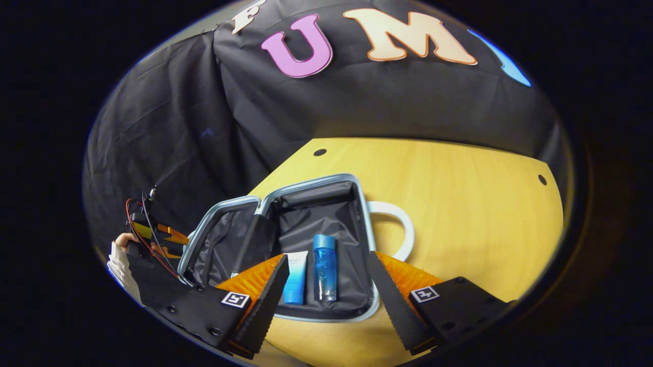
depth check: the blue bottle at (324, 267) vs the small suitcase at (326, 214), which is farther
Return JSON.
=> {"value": "small suitcase"}
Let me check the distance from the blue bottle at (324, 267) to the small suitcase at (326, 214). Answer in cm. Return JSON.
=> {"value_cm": 14.3}
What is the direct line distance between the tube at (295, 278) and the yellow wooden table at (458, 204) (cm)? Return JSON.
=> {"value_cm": 38.1}
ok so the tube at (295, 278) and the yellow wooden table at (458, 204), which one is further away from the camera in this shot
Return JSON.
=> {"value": "yellow wooden table"}
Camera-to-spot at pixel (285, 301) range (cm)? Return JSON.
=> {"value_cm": 20.8}
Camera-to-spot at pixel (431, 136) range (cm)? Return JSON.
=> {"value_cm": 47.2}
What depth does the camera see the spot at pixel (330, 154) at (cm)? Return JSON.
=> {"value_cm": 63.0}
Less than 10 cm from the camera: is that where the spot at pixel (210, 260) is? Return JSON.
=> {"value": false}
